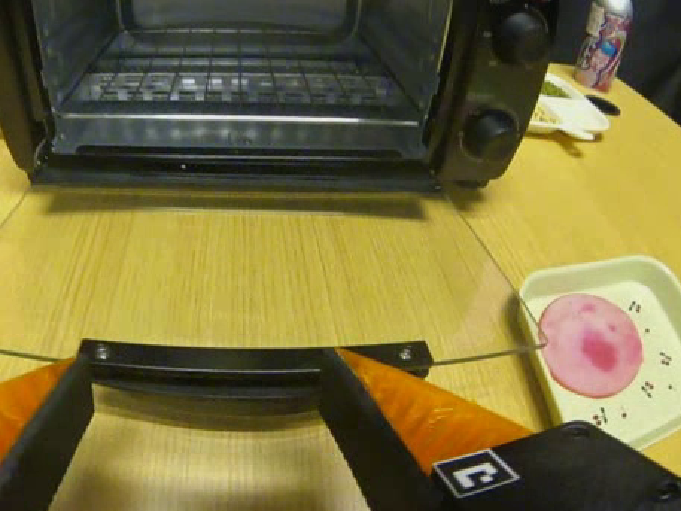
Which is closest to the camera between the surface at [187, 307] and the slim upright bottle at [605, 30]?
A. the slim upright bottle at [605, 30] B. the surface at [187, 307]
B. the surface at [187, 307]
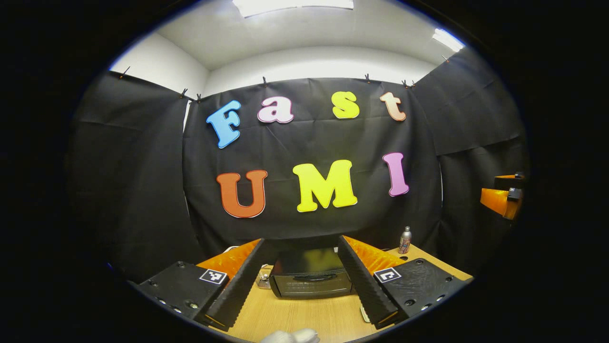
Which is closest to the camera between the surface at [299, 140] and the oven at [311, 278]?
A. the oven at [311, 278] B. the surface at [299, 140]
A. the oven at [311, 278]
